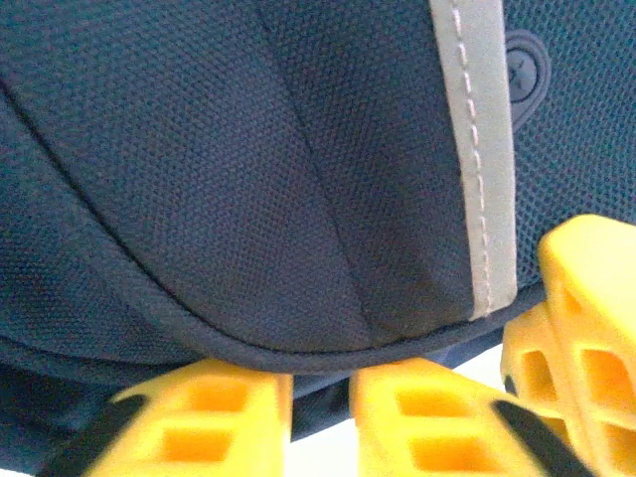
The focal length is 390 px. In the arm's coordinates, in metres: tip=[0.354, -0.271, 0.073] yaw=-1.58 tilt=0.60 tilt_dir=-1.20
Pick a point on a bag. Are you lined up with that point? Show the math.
Bag: at (249, 179)
Spot straight below the gripper: (320, 358)
Error right in the image ~ -0.020 m
Error up in the image ~ 0.047 m
Image right, in the arm's axes = (cos(yaw), sin(yaw)) = (cos(-1.58), sin(-1.58)) = (-0.009, -1.000)
Image up, in the arm's axes = (-sin(yaw), cos(yaw)) = (1.000, -0.009)
Move = error right * image right + error up * image up = -0.020 * (-0.009, -1.000) + 0.047 * (1.000, -0.009) = (0.047, 0.020) m
New position = tip + move = (0.354, -0.271) + (0.047, 0.020) = (0.401, -0.251) m
Distance to move = sqrt(0.047**2 + 0.020**2) = 0.051 m
Lined up (within 0.02 m)? 0.051 >= 0.02, so no
